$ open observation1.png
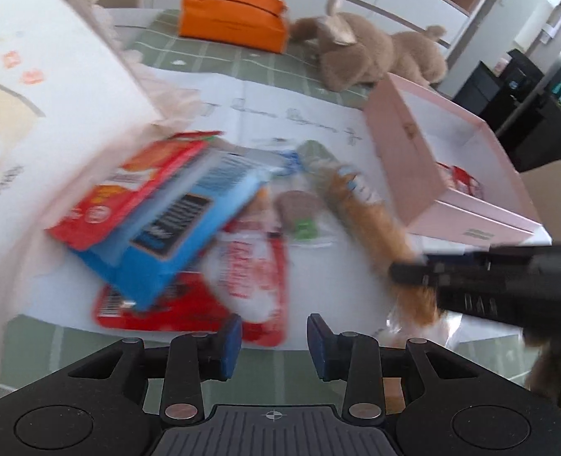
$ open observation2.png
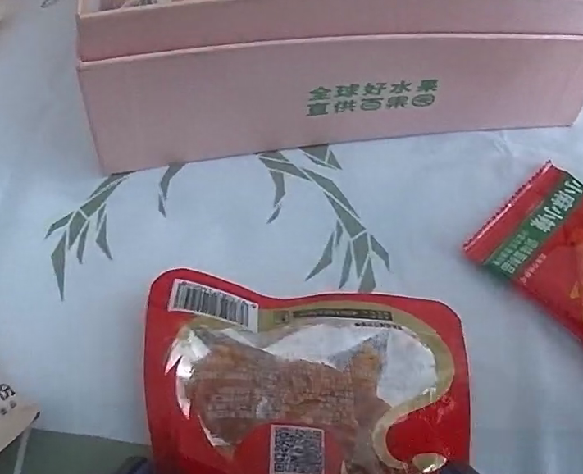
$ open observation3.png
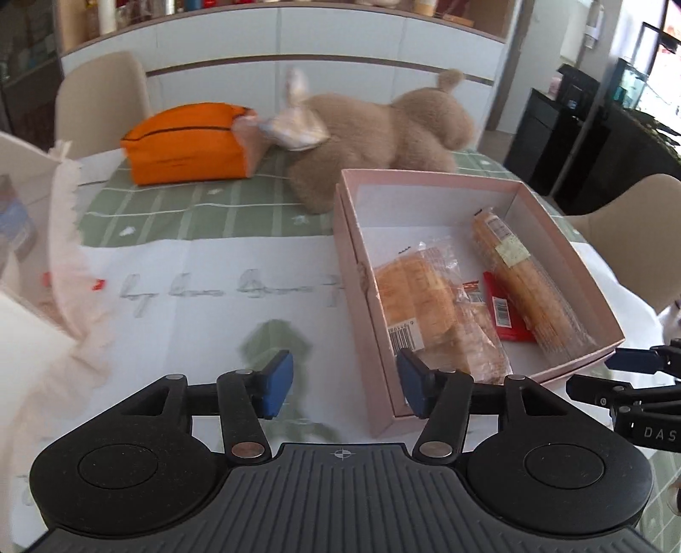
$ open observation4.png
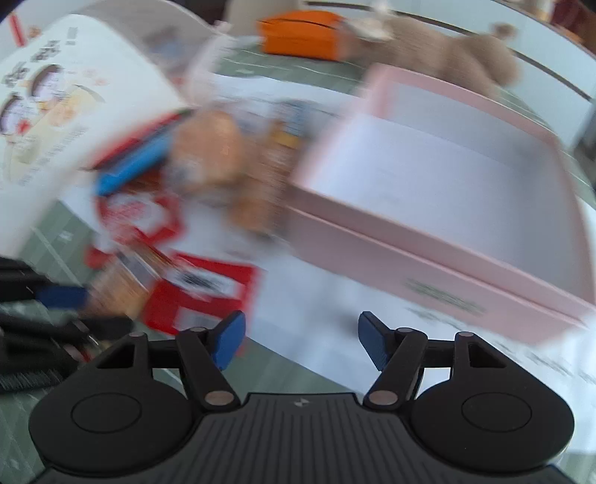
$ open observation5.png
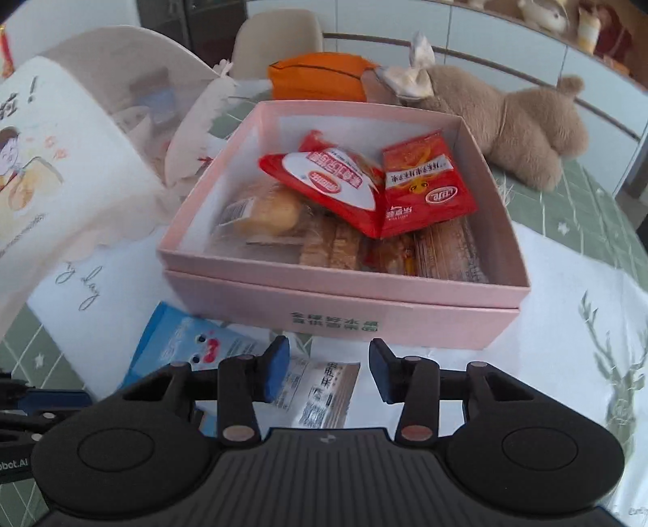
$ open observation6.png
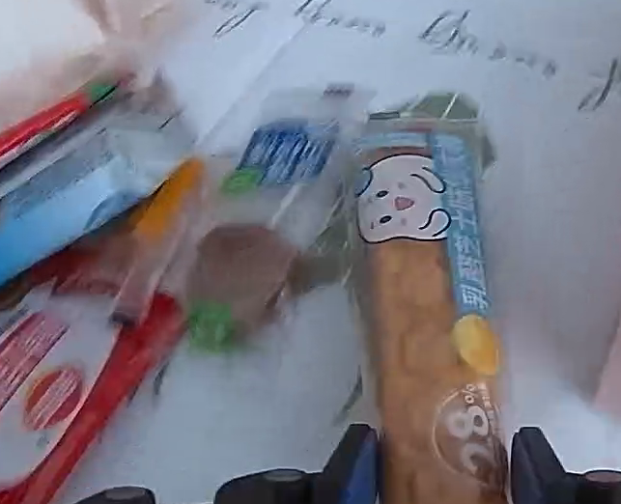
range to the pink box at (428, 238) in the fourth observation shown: 0.116 metres
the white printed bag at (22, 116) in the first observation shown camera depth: 0.137 metres
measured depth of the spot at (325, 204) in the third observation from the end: 0.131 metres
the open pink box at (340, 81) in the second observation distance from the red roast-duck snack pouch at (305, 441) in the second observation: 0.122 metres
